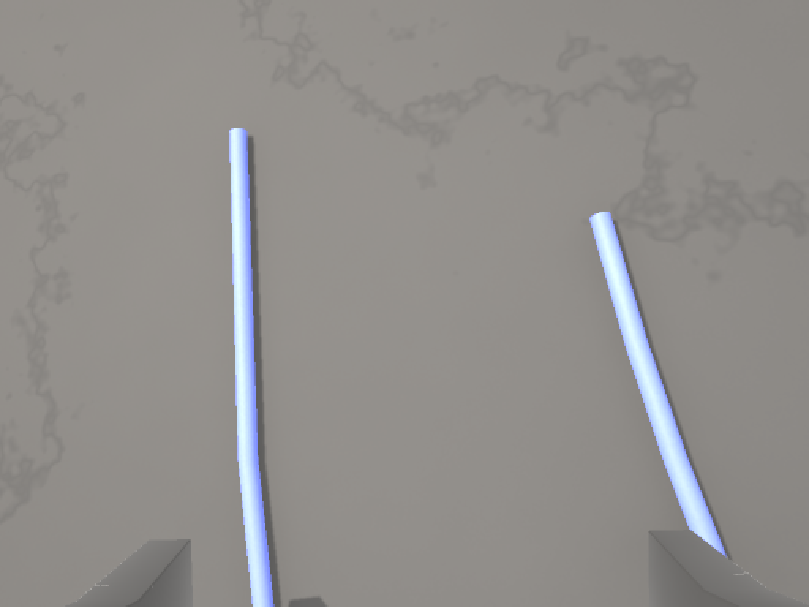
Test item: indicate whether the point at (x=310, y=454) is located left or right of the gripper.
Left
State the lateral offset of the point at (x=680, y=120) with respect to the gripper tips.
Right: 6.3 cm
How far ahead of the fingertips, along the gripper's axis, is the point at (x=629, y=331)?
1.9 cm
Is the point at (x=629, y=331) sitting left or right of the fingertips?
Right
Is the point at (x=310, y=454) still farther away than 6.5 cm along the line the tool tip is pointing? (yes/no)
No
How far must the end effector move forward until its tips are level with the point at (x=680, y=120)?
3.6 cm
